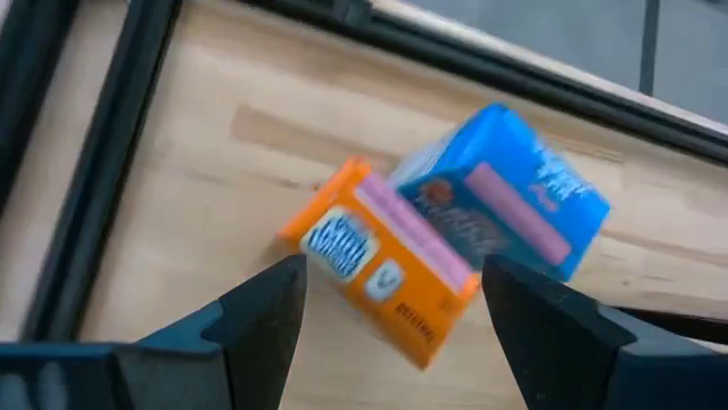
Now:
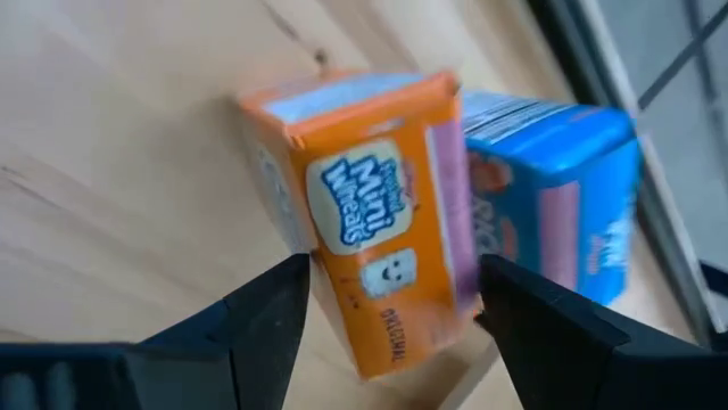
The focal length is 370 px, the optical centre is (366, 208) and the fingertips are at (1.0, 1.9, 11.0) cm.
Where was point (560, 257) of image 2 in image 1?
[516, 212]
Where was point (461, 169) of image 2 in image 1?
[388, 197]
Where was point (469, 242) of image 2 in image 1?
[434, 235]
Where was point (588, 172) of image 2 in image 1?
[488, 149]
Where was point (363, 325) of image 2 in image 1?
[391, 325]
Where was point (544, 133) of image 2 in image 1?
[455, 145]
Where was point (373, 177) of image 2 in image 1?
[338, 230]
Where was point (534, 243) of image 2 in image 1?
[493, 214]
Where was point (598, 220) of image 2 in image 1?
[525, 173]
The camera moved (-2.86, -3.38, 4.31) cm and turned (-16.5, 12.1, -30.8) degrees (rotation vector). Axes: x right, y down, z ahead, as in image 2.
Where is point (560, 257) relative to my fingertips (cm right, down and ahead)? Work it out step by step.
In image 1: (516, 212)
Lens distortion: small
Corrected for the turn = (516, 212) rotated by (16.5, -12.1, 30.8) degrees = (441, 165)
Shift in x = 441 − 560 = -119 px
Pixels from centre = 441 − 366 = 75 px
Depth = (focal length × move right − pixels from centre × move ahead) / shift = (370 × (-2.86) − 75 × 4.31) / (-119) = (-1058.2 − 323.25) / (-119) = -1381.45 / (-119) = 11.6 cm
Right of the camera = (x − centre x) × depth / focal length = (560 − 366) × 11.6 / 370 = 6.1 cm
Down from the camera = (y − centre y) × depth / focal length = (257 − 208) × 11.6 / 370 = 1.5 cm
From the fingertips = (right, down, depth) − fingertips = (6.1, 1.5, 11.6) − (1.0, 1.9, 11.0) = (5.1, -0.4, 0.6) cm
Between the fingers? no
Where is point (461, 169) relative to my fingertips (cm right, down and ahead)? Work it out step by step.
In image 1: (388, 197)
Lens distortion: small
Corrected for the turn = (388, 197) rotated by (16.5, -12.1, 30.8) degrees = (344, 83)
Shift in x = 344 − 461 = -117 px
Pixels from centre = 344 − 366 = -22 px
Depth = (focal length × move right − pixels from centre × move ahead) / shift = (370 × (-2.86) − (-22) × 4.31) / (-117) = (-1058.2 − (-94.82)) / (-117) = -963.38 / (-117) = 8.2 cm
Right of the camera = (x − centre x) × depth / focal length = (461 − 366) × 8.2 / 370 = 2.1 cm
Down from the camera = (y − centre y) × depth / focal length = (169 − 208) × 8.2 / 370 = -0.9 cm
From the fingertips = (right, down, depth) − fingertips = (2.1, -0.9, 8.2) − (1.0, 1.9, 11.0) = (1.1, -2.8, -2.8) cm
Between the fingers? no
